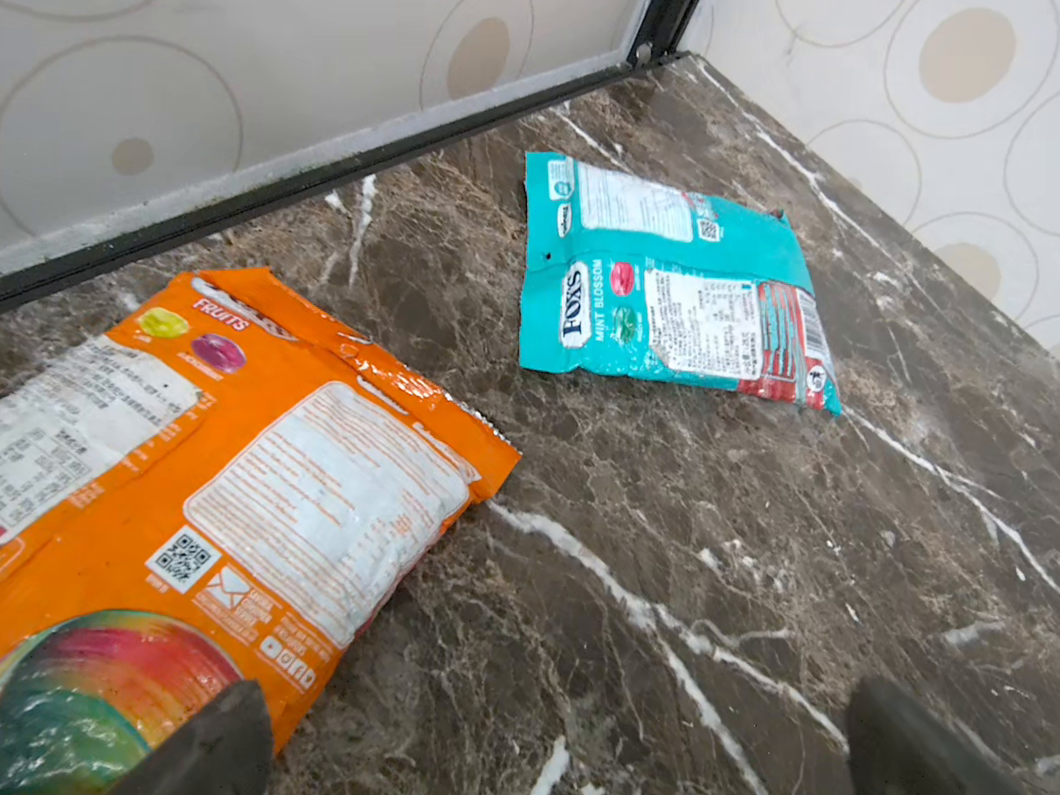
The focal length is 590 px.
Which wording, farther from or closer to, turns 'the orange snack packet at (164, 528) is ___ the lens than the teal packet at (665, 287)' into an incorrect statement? farther from
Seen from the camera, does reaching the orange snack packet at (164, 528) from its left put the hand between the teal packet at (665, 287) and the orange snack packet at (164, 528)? no
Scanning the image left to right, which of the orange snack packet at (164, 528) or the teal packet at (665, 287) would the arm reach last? the teal packet
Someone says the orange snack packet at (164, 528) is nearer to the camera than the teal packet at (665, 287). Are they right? yes
